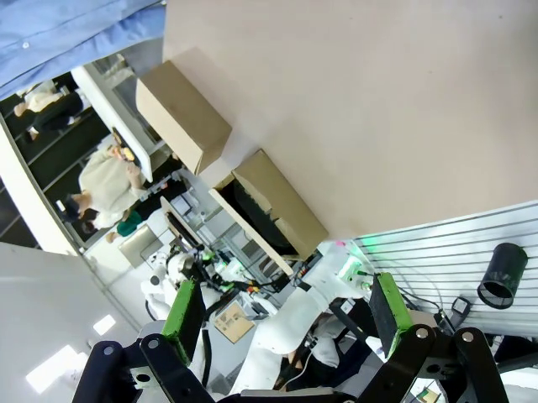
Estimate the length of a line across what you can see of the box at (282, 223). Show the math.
True size: about 25.3 cm
Endpoints: (234, 169), (310, 254)
Size in the image = sqrt((310 - 234)^2 + (254 - 169)^2) = 114 px
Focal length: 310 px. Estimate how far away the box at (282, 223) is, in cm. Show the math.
Depth = focal length * true size / size in the image = 310 * 25.3 / 114 = 68.8 cm
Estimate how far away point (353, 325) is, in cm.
226.7
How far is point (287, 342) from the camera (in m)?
0.81
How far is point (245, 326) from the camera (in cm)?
343.1
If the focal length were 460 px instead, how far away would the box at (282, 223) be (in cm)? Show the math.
Depth = focal length * true size / size in the image = 460 * 25.3 / 114 = 102.1 cm
